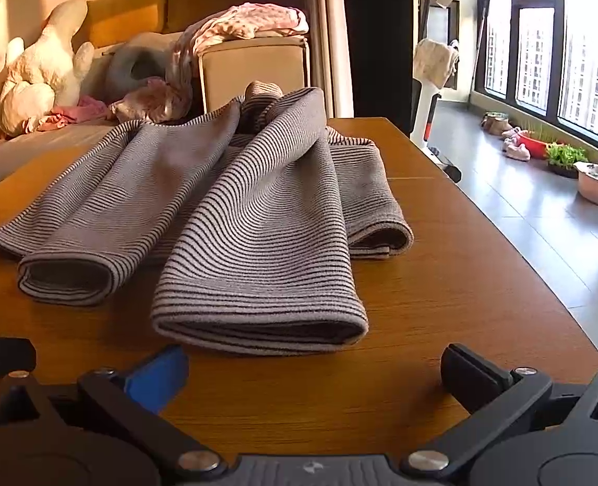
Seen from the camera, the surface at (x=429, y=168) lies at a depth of 36.8 centimetres.
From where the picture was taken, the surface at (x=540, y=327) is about 16.6 centimetres away.
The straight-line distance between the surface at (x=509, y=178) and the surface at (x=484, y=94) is 210.4 centimetres.
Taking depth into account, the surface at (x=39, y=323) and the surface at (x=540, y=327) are 27.3 centimetres apart.
